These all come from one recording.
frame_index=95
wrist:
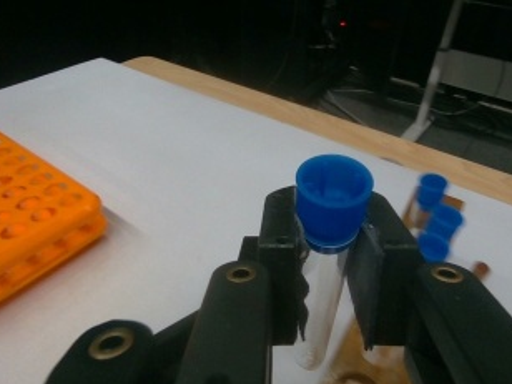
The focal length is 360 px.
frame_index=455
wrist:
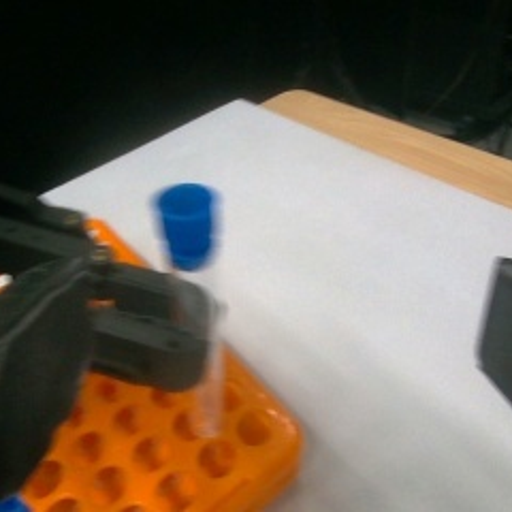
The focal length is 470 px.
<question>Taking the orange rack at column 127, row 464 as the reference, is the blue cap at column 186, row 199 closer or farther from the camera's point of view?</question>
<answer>closer</answer>
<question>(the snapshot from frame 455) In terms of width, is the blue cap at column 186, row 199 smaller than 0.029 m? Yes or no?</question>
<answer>Yes.</answer>
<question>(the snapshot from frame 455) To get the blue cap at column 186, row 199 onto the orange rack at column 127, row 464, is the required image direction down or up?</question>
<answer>down</answer>
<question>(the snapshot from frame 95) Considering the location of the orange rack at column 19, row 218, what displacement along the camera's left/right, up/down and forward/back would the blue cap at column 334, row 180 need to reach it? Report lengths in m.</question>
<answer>left 0.217, down 0.019, forward 0.189</answer>
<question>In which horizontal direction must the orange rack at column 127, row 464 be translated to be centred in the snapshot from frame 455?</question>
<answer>right</answer>
